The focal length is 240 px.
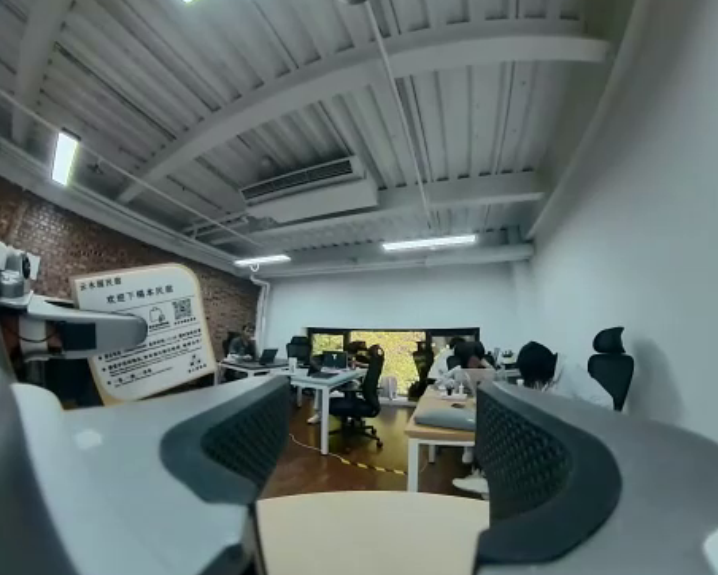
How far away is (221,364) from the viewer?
2922 mm

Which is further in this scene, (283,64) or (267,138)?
(267,138)

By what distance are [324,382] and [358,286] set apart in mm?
2453

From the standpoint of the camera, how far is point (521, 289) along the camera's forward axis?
309.6 cm

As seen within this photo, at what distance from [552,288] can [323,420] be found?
2.85 meters

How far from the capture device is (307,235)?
4119 mm

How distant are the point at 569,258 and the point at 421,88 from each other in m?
2.05

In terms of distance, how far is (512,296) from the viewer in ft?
11.33

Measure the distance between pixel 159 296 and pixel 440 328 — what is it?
13.389 ft

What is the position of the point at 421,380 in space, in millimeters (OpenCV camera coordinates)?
(892, 1365, 3331)

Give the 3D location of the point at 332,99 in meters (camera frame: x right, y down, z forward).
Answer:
(-0.228, -1.420, 1.519)

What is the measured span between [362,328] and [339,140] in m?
3.25

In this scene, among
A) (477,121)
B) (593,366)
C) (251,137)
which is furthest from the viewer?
(251,137)

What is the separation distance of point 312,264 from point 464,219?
2.66 metres

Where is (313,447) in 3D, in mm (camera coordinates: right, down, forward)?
(-479, 1619, 2228)

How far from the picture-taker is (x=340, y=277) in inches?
184.72

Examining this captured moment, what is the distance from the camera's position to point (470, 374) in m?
1.59

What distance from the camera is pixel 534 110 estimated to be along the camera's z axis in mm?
1309

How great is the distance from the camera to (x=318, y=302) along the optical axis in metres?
4.83

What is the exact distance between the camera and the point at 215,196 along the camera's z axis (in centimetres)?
286.0

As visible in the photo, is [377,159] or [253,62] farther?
[377,159]

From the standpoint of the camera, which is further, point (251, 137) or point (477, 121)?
point (251, 137)

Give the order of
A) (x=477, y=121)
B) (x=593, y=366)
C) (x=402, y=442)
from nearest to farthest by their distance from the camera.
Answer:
(x=593, y=366) < (x=477, y=121) < (x=402, y=442)
